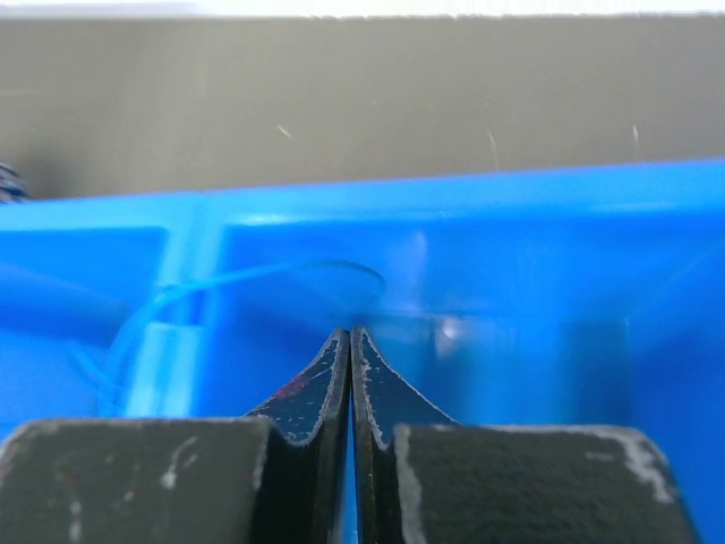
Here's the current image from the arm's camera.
distance from camera to the surface at column 25, row 283?
1) 21.8 cm
2) 11.2 cm
=> 1) 21.8 cm
distance from camera to the surface at column 16, row 402?
1) 21.8 cm
2) 7.5 cm
3) 12.8 cm
4) 37.2 cm
=> 1) 21.8 cm
distance from camera to the surface at column 31, row 117?
1) 7.1 cm
2) 37.2 cm
3) 12.4 cm
4) 21.5 cm
=> 2) 37.2 cm
distance from camera to the surface at column 320, row 263?
1) 22.7 cm
2) 15.4 cm
=> 2) 15.4 cm
distance from camera to the surface at column 322, row 427?
1) 3.5 cm
2) 7.1 cm
=> 2) 7.1 cm
distance from camera to the surface at column 64, row 105?
1) 64.1 cm
2) 36.3 cm
=> 2) 36.3 cm
Looking at this photo, what's the depth of the surface at column 696, row 353?
1) 26.7 cm
2) 8.4 cm
3) 18.1 cm
4) 12.3 cm
=> 4) 12.3 cm
